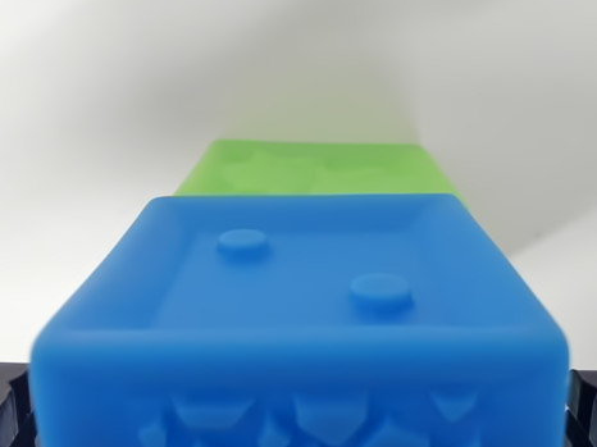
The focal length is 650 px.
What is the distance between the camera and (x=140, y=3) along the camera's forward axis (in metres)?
0.153

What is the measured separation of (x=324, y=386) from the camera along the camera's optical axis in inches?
2.69

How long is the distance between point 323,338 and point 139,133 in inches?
4.30

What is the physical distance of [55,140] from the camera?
165 mm

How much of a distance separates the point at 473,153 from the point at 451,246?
0.246 ft

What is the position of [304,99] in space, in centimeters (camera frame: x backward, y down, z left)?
(-15.9, -3.1, -0.1)

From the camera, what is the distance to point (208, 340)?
0.069 metres

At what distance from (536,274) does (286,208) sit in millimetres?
92

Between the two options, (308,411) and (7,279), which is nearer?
(308,411)

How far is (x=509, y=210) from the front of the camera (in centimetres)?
16.5

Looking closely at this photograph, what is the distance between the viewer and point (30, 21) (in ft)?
0.510

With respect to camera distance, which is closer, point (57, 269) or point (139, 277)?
point (139, 277)

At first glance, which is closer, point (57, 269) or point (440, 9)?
point (440, 9)

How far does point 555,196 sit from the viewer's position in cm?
16.3

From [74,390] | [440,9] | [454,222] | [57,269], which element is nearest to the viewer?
[74,390]

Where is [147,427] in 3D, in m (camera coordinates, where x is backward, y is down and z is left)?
(-0.070, 0.022, 0.016)

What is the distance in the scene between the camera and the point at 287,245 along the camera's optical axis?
95 millimetres

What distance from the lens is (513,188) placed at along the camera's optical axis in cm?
16.3

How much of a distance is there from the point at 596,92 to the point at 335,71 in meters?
0.063

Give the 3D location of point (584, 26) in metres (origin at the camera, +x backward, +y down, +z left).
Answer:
(-0.150, -0.046, -0.067)

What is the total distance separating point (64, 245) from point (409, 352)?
5.09 inches

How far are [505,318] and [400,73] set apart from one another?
3.78 inches

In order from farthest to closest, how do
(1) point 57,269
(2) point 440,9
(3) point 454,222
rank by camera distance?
(1) point 57,269 > (2) point 440,9 > (3) point 454,222
